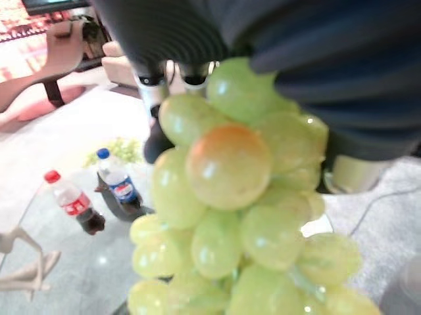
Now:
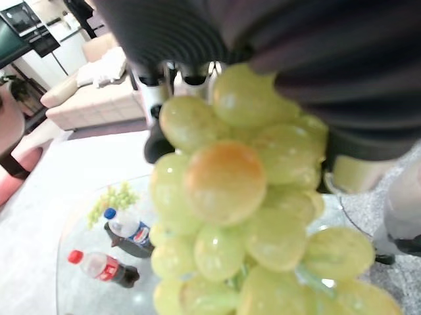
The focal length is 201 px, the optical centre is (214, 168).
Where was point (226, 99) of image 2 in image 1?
moved
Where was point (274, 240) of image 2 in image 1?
moved
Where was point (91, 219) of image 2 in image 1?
[90, 159]
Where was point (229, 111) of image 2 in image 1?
moved
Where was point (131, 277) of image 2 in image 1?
[95, 225]
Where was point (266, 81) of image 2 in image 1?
moved
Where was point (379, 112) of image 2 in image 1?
on the gripper
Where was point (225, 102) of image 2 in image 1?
moved
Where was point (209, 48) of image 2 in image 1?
on the gripper
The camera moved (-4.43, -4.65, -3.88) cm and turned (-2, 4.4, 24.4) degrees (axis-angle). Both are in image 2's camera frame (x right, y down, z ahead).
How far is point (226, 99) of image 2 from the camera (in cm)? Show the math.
In image 1: it moved, so can't triangulate
Depth by eye ≈ 7.3 cm
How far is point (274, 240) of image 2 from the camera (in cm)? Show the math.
In image 1: it moved, so can't triangulate
Depth by eye ≈ 6.9 cm
